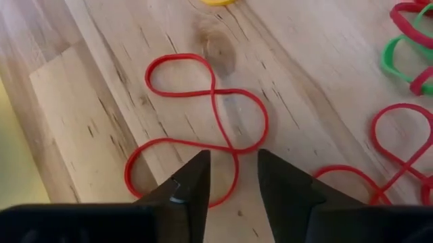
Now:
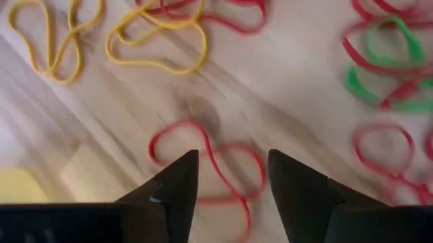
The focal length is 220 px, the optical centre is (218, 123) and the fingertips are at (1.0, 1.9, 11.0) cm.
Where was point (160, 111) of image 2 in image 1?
[172, 36]
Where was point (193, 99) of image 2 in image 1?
[214, 35]
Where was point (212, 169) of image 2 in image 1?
[210, 114]
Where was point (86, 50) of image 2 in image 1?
out of view
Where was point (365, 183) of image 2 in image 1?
[371, 164]
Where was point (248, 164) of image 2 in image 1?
[252, 116]
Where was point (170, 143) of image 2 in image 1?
[172, 73]
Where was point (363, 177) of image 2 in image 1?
[370, 158]
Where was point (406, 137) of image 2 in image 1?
[428, 120]
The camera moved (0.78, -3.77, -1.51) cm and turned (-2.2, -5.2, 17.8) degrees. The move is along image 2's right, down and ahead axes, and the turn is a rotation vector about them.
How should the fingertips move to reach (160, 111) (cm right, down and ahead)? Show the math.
Match in image 1: (172, 36)
Lens distortion: small
With the camera's turn undone = (172, 36) rotated by (2.2, 5.2, -17.8) degrees = (166, 43)
Disparity in y = 43 − 111 = -68 px
Pixels from centre = 43 − 123 = -80 px
Depth = (focal length × move down − pixels from centre × move ahead) / disparity = (220 × (-3.77) − (-80) × (-1.51)) / (-68) = (-829.4 − 120.8) / (-68) = -950.2 / (-68) = 14.0 cm
Right of the camera = (x − centre x) × depth / focal length = (160 − 218) × 14.0 / 220 = -3.7 cm
Down from the camera = (y − centre y) × depth / focal length = (111 − 123) × 14.0 / 220 = -0.8 cm
From the fingertips = (right, down, depth) − fingertips = (-3.7, -0.8, 14.0) − (1.0, 1.9, 11.0) = (-4.7, -2.7, 3.0) cm
Between the fingers? no
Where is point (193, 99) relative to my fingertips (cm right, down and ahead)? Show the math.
Match in image 1: (214, 35)
Lens distortion: small
With the camera's turn undone = (214, 35) rotated by (2.2, 5.2, -17.8) degrees = (205, 28)
Disparity in y = 28 − 99 = -71 px
Pixels from centre = 28 − 123 = -95 px
Depth = (focal length × move down − pixels from centre × move ahead) / disparity = (220 × (-3.77) − (-95) × (-1.51)) / (-71) = (-829.4 − 143.45) / (-71) = -972.85 / (-71) = 13.7 cm
Right of the camera = (x − centre x) × depth / focal length = (193 − 218) × 13.7 / 220 = -1.6 cm
Down from the camera = (y − centre y) × depth / focal length = (99 − 123) × 13.7 / 220 = -1.5 cm
From the fingertips = (right, down, depth) − fingertips = (-1.6, -1.5, 13.7) − (1.0, 1.9, 11.0) = (-2.6, -3.4, 2.7) cm
Between the fingers? no
